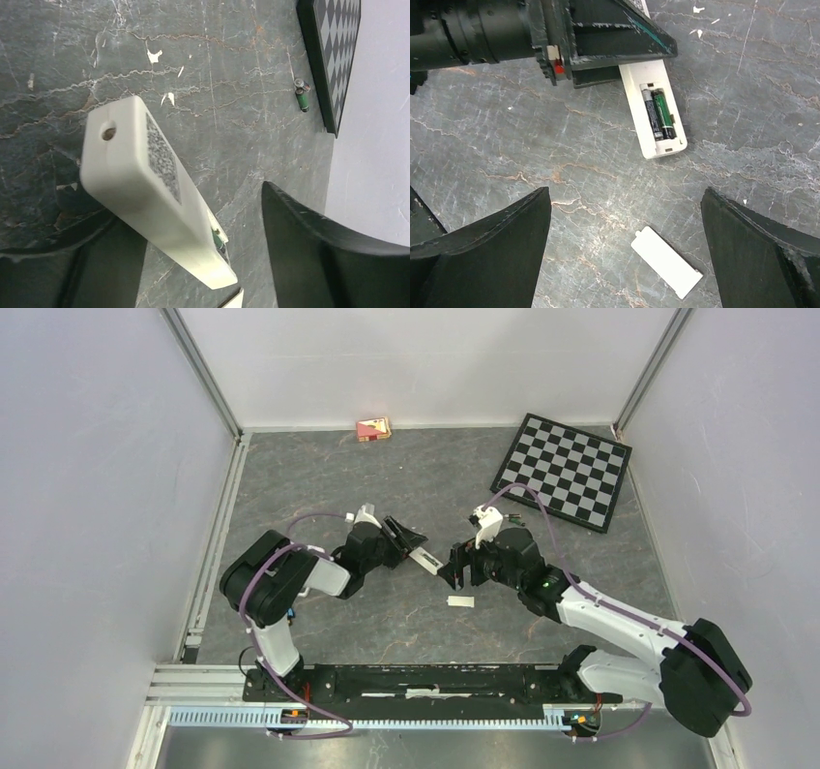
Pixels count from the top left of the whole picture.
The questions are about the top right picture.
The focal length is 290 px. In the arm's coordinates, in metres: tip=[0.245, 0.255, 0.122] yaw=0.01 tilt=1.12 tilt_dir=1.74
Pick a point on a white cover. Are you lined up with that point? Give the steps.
White cover: at (665, 261)
Where the gripper would land if lowered straight down: (668, 203)
Gap right in the picture ≈ -0.003 m
Gap up in the picture ≈ -0.049 m
Picture right, in the arm's axes = (cos(yaw), sin(yaw)) = (cos(0.01), sin(0.01)) = (1.000, 0.010)
Picture up, in the arm's axes = (-sin(yaw), cos(yaw)) = (-0.010, 1.000)
Move = gap right × picture right + gap up × picture up = -0.003 × (1.000, 0.010) + (-0.049) × (-0.010, 1.000) = (-0.003, -0.049) m
New position = tip + move = (0.245, 0.255) + (-0.003, -0.049) = (0.242, 0.206) m
Distance to move = √((-0.003)² + (-0.049)²) = 0.049 m
Lined up (within 0.02 m)? 0.049 ≥ 0.02, so no
